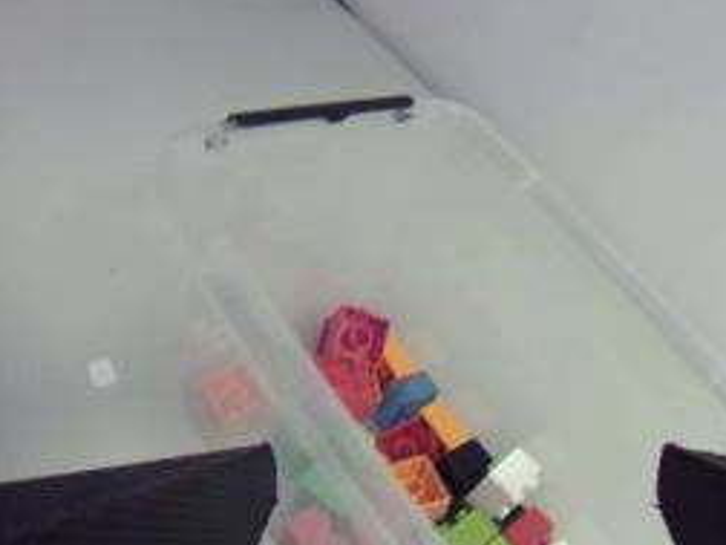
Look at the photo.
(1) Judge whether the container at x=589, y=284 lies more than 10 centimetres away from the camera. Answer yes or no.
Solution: yes
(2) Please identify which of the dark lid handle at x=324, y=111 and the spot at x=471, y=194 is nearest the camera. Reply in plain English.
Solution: The dark lid handle at x=324, y=111 is closer.
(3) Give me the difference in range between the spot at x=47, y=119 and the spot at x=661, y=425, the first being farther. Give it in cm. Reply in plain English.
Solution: The gap is 24.9 centimetres.
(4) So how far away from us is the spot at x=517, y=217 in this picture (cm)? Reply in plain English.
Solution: Somewhere near 33.8 centimetres.
